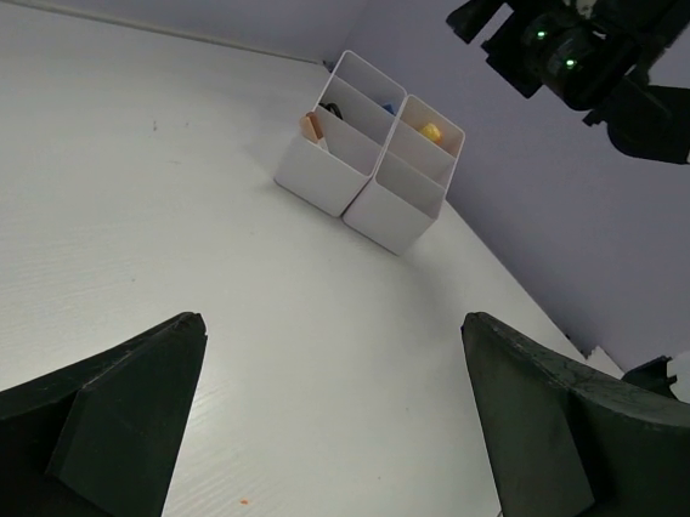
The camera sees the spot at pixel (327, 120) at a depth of 54 cm.
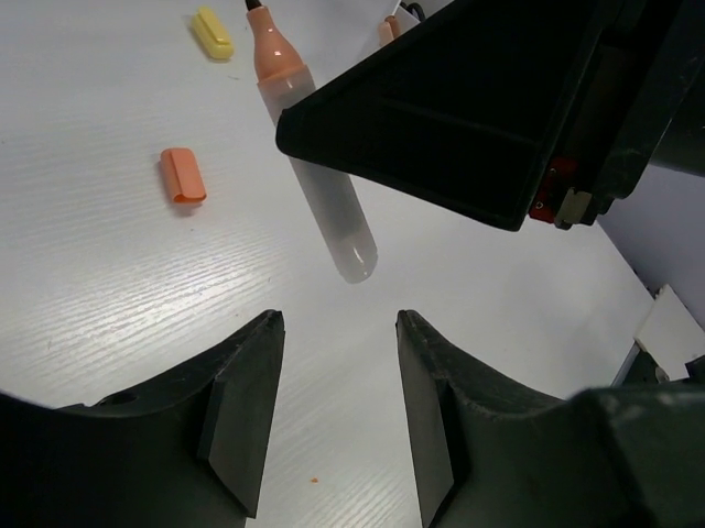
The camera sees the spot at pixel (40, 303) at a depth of 23 cm.
